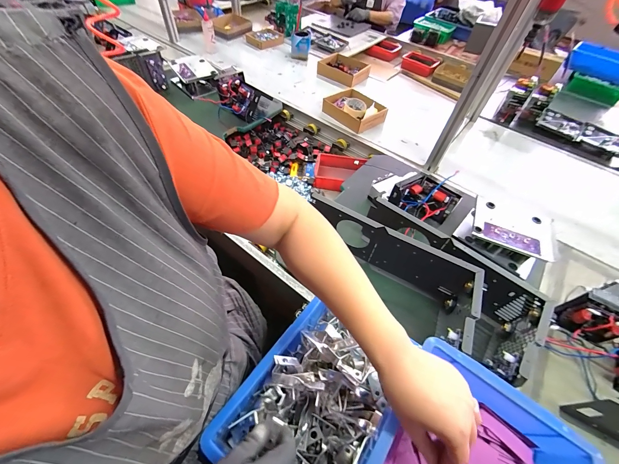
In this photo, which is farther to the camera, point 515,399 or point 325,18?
point 325,18

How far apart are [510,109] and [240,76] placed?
115.7 cm

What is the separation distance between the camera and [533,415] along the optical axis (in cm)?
30.7

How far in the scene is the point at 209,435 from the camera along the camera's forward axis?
35.2 cm

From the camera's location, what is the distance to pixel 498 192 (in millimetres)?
903

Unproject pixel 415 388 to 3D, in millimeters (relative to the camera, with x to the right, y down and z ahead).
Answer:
(100, 148, 252)

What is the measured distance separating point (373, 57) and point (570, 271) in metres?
1.578

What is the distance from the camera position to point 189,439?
11.25 inches

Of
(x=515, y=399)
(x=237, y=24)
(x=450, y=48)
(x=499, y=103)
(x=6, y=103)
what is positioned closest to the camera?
(x=6, y=103)

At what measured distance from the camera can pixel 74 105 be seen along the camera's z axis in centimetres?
16.4

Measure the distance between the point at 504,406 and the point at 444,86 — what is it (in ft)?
5.576

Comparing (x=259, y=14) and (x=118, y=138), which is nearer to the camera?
(x=118, y=138)

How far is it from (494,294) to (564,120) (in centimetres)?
104.4

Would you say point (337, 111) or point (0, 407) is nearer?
point (0, 407)

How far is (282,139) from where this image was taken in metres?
1.043

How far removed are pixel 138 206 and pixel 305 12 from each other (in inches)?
91.60

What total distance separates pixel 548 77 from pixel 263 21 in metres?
1.821

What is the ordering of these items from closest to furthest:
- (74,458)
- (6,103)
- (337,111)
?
(6,103) < (74,458) < (337,111)

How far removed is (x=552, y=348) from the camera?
0.594 metres

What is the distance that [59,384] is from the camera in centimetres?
17.3

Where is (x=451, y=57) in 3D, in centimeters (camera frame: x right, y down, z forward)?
(86.1, -105.8, 162.4)

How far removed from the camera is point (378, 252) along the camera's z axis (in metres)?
0.659

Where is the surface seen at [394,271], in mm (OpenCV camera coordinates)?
(210, 97, 661)
